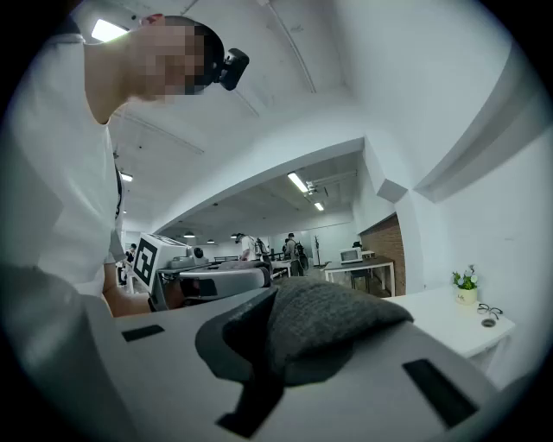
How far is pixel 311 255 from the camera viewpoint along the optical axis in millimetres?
6183

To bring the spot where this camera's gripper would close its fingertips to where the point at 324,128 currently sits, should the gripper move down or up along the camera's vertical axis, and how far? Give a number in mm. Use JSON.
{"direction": "up", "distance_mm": 1179}

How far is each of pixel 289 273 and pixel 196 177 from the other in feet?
12.693

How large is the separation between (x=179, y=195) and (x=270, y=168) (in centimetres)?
294.8

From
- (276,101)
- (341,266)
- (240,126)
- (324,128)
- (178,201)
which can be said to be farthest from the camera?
(178,201)

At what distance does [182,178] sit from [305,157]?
134.67 inches

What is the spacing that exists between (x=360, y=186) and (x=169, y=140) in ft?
15.571

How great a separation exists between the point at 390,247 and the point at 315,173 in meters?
2.795

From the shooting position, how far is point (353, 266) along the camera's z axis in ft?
7.126

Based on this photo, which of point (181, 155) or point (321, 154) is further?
point (181, 155)

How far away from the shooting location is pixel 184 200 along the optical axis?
281.1cm

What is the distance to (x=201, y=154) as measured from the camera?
2648 millimetres

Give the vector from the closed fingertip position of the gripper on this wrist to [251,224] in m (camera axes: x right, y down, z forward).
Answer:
(-1.388, 0.016, 6.526)

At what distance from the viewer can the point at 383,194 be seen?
1.129 m

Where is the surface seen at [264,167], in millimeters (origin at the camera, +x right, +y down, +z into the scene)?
(-177, -733, 1662)

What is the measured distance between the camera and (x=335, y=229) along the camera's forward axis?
6201mm

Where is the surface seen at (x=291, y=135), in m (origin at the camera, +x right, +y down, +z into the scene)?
(0.176, -1.135, 1.517)

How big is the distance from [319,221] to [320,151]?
17.265ft

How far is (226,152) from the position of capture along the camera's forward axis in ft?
7.123

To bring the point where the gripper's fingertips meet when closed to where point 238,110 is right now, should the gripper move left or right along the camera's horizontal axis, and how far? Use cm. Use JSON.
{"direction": "left", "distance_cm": 68.1}

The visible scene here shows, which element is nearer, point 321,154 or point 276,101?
point 321,154

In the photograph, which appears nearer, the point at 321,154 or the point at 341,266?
the point at 321,154

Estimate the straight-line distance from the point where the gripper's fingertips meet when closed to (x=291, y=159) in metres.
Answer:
1.602

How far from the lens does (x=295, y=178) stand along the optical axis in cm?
333.9

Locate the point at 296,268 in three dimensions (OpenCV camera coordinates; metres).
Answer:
(0.616, 1.526, 4.147)

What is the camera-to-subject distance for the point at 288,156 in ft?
4.929

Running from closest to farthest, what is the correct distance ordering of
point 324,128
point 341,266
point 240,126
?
1. point 324,128
2. point 240,126
3. point 341,266
